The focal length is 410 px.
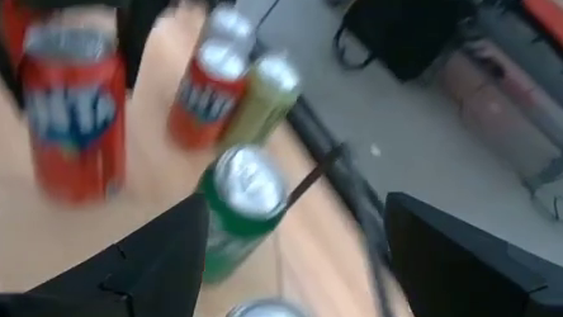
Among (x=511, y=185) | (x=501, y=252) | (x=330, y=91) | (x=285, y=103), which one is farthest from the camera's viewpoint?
(x=511, y=185)

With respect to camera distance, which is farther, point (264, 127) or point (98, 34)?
point (264, 127)

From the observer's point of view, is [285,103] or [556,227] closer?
[285,103]

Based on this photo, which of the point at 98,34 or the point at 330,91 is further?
the point at 330,91

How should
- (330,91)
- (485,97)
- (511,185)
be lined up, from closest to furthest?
(330,91)
(511,185)
(485,97)

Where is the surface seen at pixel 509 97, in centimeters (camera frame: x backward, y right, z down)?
(-264.5, 144.0, -39.2)

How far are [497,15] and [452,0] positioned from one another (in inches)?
17.53

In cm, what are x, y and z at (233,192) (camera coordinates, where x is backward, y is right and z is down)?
(-27.0, -3.1, 2.2)

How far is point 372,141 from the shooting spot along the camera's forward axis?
206.1 cm

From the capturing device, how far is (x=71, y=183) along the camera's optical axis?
28.7 cm

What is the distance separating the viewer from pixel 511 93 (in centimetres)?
263.4

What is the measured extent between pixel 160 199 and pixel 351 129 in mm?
1696

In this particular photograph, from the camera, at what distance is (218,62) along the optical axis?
41.9 cm

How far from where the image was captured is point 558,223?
2.35 meters

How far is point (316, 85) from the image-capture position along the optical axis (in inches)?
84.46

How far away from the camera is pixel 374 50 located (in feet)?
8.24

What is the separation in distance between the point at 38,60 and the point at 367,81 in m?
2.28

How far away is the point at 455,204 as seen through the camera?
2052mm

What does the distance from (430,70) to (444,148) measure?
68.1 centimetres

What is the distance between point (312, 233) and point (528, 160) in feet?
8.39

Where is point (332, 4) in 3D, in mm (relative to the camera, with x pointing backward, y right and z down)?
(-2831, 355, -1073)

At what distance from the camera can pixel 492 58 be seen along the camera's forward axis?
2601mm

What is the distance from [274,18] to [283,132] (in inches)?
77.42
